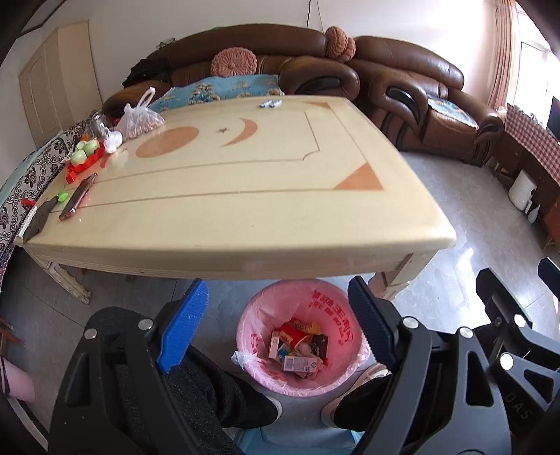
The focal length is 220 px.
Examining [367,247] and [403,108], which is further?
[403,108]

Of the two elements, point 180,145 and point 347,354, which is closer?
point 347,354

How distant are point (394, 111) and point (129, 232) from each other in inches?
60.39

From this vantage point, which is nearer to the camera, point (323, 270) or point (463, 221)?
point (323, 270)

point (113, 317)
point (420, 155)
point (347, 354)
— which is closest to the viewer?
point (113, 317)

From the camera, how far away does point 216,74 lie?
130.4 cm

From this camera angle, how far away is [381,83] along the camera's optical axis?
40.57 inches

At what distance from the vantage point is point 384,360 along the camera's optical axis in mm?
64

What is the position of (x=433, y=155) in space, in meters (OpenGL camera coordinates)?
(1.289, 0.583, -1.402)

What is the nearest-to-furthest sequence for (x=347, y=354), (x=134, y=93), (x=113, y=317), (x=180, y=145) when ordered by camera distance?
(x=113, y=317) → (x=347, y=354) → (x=180, y=145) → (x=134, y=93)

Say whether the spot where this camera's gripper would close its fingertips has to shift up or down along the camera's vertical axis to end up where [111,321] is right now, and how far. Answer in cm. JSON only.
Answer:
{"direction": "down", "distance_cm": 9.8}

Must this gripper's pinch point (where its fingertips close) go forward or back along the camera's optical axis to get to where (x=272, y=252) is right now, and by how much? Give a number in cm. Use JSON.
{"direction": "forward", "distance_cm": 15.7}

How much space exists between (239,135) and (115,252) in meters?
0.41

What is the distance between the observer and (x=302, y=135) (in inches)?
20.14

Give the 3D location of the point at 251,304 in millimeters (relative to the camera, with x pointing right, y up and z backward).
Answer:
(-59, -165, -423)

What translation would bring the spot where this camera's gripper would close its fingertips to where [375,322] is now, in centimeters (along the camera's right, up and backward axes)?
(4.1, -0.7, 5.2)

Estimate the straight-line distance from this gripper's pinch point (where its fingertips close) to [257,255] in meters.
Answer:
0.16

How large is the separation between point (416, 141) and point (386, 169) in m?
1.30

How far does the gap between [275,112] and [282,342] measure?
724 millimetres

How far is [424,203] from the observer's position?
0.34 meters

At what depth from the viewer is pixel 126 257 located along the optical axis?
0.29 m

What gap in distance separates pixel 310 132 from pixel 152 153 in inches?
17.19

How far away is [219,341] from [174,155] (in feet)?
1.89

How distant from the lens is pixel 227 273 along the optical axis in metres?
0.32

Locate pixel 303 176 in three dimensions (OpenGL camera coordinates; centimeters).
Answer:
(4.3, 8.9, -38.9)

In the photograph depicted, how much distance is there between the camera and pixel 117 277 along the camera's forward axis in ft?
2.47

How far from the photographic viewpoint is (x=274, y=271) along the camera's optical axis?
1.026ft
